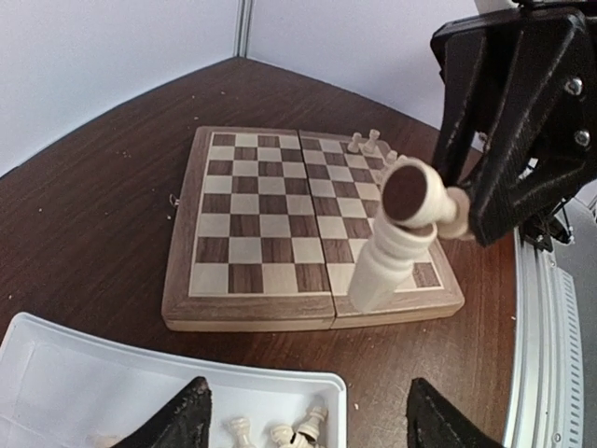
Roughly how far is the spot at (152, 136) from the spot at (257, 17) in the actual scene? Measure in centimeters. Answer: 50.7
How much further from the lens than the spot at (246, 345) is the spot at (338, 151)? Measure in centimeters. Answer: 17.4
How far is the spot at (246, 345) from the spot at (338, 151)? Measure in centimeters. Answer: 28.6
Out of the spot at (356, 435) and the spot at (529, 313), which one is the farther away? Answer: spot at (529, 313)
